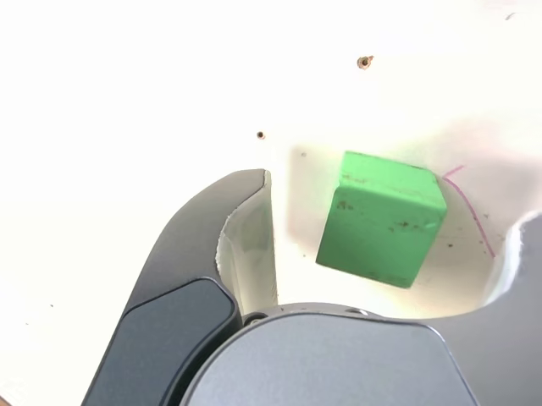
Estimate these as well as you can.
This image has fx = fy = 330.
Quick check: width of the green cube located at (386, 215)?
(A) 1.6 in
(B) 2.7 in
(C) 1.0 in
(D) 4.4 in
A
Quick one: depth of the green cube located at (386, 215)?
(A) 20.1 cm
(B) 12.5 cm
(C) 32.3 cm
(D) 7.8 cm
B
